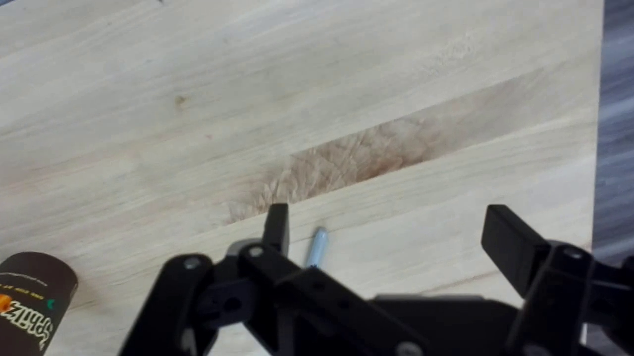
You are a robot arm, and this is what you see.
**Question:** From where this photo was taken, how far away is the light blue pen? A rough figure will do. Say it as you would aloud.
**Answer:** three hundred nine millimetres

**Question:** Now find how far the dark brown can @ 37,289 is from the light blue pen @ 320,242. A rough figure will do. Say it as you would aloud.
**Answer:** two hundred twenty millimetres

